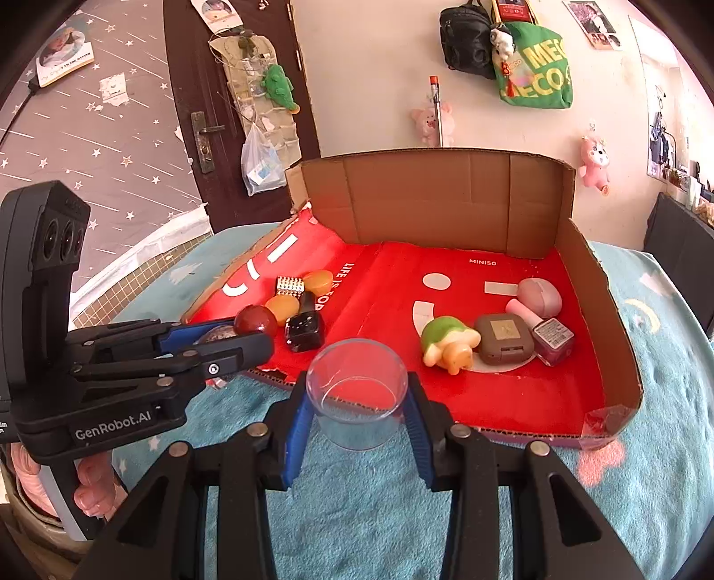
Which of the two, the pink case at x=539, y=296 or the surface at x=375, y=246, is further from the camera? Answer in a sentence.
When the pink case at x=539, y=296 and the surface at x=375, y=246 are compared by camera distance, the farther is the surface at x=375, y=246.
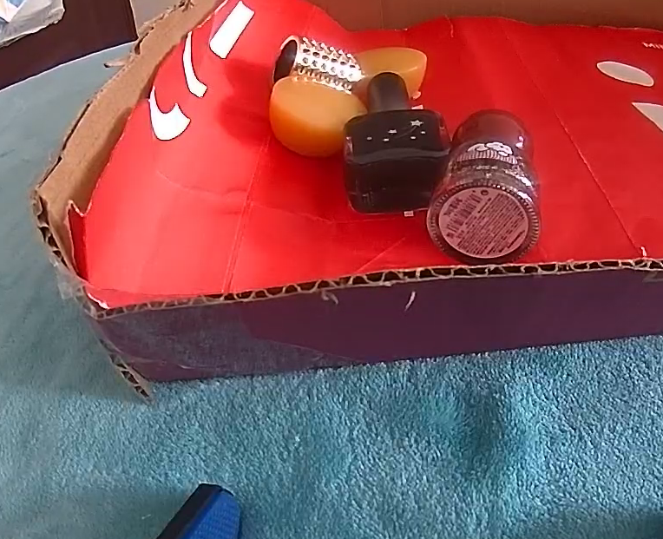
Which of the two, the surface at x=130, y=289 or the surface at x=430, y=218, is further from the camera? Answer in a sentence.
When the surface at x=130, y=289 and the surface at x=430, y=218 are compared by camera distance, the farther is the surface at x=430, y=218.
